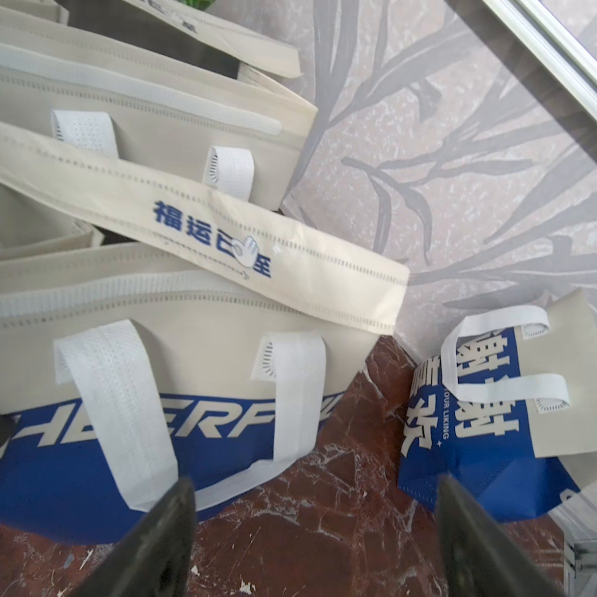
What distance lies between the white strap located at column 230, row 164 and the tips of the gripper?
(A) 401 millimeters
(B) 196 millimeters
B
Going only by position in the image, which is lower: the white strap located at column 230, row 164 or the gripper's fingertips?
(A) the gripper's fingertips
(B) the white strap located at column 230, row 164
A
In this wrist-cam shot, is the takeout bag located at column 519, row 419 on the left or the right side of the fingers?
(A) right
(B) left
A
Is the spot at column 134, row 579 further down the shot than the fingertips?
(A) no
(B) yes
B
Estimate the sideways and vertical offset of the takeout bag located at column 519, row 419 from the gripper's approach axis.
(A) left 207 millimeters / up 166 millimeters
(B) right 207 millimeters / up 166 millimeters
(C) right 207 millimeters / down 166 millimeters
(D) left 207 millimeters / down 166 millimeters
C
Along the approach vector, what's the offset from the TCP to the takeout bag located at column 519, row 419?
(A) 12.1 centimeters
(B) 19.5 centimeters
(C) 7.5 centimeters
B
